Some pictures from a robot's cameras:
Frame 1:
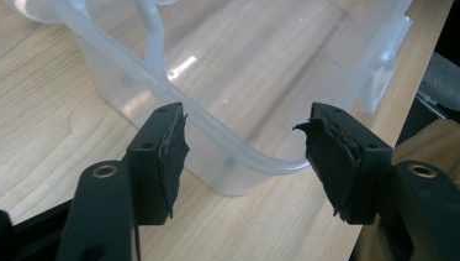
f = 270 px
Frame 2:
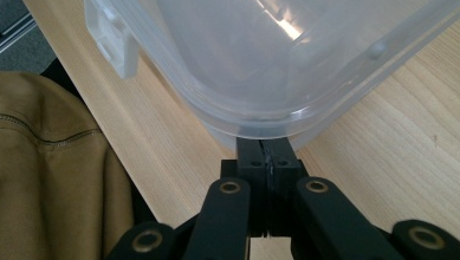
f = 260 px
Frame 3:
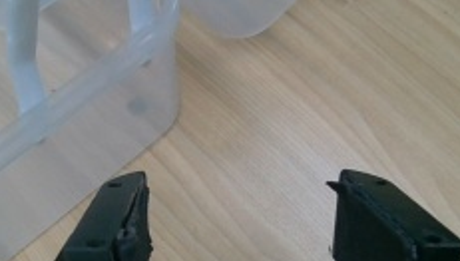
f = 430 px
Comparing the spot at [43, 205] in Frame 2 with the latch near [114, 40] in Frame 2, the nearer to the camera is the latch near [114, 40] in Frame 2.
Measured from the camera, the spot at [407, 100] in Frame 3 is 0.298 m away.
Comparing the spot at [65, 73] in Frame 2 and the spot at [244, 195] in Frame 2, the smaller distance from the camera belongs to the spot at [244, 195] in Frame 2.
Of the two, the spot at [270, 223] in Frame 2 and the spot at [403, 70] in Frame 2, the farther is the spot at [403, 70] in Frame 2.
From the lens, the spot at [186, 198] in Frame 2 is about 0.222 m away.
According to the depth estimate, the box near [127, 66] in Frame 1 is 0.142 m from the camera.
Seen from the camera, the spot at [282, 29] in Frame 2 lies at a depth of 0.234 m.
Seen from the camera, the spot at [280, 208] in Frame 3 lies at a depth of 0.259 m.
